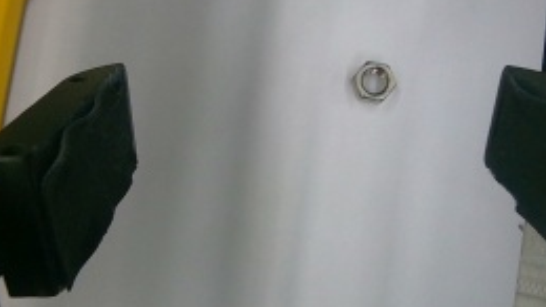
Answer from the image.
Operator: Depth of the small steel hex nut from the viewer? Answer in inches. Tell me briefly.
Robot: 10.2 inches.
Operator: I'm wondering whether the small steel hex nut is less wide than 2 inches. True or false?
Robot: True
